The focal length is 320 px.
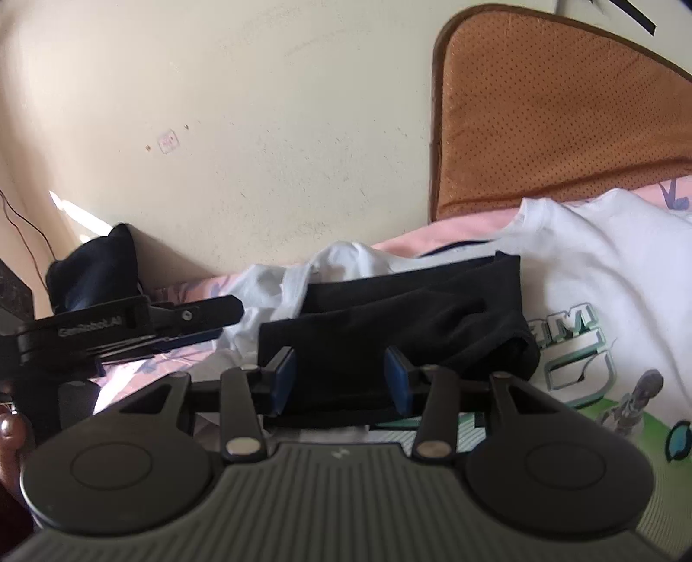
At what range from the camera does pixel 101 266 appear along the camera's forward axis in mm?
364

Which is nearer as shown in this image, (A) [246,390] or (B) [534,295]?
(A) [246,390]

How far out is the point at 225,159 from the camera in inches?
12.34

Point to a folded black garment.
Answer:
(411, 311)

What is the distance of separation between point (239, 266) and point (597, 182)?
41.0 centimetres

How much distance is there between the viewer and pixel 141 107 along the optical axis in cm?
29.2

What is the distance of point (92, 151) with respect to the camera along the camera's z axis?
33.6cm

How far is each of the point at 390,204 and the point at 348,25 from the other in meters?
0.180

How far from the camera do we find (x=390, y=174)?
0.288 metres

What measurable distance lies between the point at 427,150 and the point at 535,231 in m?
0.123

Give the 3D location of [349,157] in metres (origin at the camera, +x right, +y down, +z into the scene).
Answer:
(0.011, -0.113, 0.287)

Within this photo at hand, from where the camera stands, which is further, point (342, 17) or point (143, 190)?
point (143, 190)

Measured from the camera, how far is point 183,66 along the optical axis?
0.850ft

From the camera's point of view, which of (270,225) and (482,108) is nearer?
(482,108)

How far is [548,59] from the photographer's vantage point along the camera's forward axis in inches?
6.94

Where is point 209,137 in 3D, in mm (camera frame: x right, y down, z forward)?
(-138, -151, 302)

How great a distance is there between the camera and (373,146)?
0.276 m

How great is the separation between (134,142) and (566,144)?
1.569 feet
